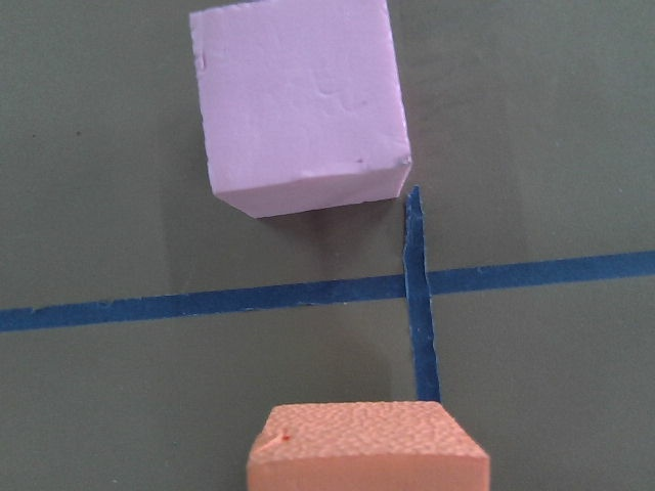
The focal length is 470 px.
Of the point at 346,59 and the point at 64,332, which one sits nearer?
the point at 346,59

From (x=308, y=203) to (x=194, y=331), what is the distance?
0.075 metres

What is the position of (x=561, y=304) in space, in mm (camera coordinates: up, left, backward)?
(-23, -96, -196)

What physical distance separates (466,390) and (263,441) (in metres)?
0.109

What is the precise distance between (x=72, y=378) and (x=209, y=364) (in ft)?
0.201

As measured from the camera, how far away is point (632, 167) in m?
0.198

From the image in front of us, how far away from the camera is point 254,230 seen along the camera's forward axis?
0.676 feet

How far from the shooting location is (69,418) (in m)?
0.205

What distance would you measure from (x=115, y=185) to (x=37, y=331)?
73 millimetres

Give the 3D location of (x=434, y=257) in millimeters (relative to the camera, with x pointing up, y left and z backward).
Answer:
(-4, -45, -200)

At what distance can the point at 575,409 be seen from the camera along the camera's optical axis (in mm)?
192

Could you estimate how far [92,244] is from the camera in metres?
0.210

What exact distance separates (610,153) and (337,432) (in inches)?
6.49

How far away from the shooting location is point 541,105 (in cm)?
20.2

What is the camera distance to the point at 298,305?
0.664ft

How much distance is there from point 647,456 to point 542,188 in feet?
0.380

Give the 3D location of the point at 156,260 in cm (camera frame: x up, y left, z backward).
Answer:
(-0.6, 7.5, -20.8)

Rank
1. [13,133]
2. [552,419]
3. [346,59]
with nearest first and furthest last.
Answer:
1. [346,59]
2. [552,419]
3. [13,133]

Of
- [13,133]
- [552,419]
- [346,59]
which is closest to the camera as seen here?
[346,59]

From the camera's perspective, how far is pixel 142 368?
0.672 feet

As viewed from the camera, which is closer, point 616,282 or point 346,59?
point 346,59

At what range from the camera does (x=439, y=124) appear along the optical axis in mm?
204

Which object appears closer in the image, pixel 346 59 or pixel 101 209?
pixel 346 59
